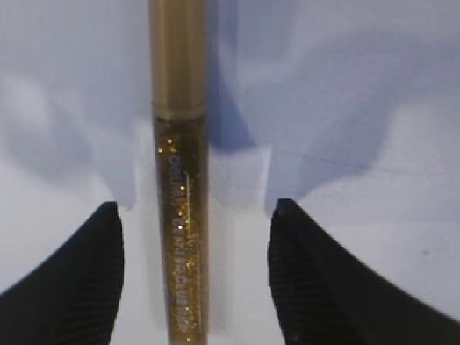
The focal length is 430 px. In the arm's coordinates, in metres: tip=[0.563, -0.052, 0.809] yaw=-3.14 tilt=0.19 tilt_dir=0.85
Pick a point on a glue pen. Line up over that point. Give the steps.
Glue pen: pixel (180, 183)
Spot straight below the gripper: (193, 212)
Offset right in the image ≈ -0.004 m
Offset up in the image ≈ 0.011 m
Image right, in the arm's axes = (cos(yaw), sin(yaw)) = (cos(-3.14), sin(-3.14)) = (-1.000, -0.002)
Image up, in the arm's axes = (-sin(yaw), cos(yaw)) = (0.002, -1.000)
Move = offset right · image right + offset up · image up = -0.004 · (-1.000, -0.002) + 0.011 · (0.002, -1.000) = (0.004, -0.011) m
Target = tip + move = (0.563, -0.052) + (0.004, -0.011) = (0.567, -0.063) m
Distance to move = √(0.004² + (-0.011)²) = 0.012 m
Lined up already (within 0.02 m)? 0.012 < 0.02, so yes
